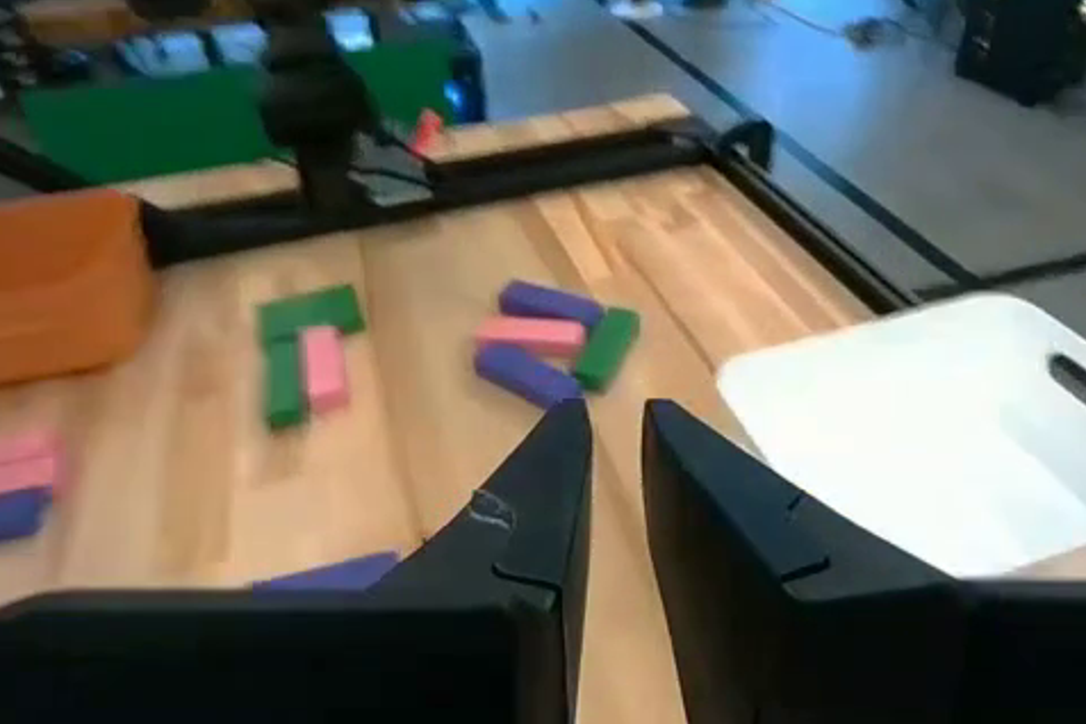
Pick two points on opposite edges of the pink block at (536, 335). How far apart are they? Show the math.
Physical size ≈ 7.4 cm
Opposite edges: (479, 332), (583, 339)
Size in the image = √((583 - 479)² + (339 - 332)²) = 104 px
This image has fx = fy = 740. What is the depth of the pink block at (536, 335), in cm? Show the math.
Distance = focal length · physical size / size in the image = 740 · 7.4 / 104 = 52.7 cm
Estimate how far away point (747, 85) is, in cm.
321.2
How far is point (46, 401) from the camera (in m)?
0.501
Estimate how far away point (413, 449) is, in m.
0.451
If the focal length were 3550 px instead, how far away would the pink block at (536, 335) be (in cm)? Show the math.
Distance = focal length · physical size / size in the image = 3550 · 7.4 / 104 = 252.6 cm
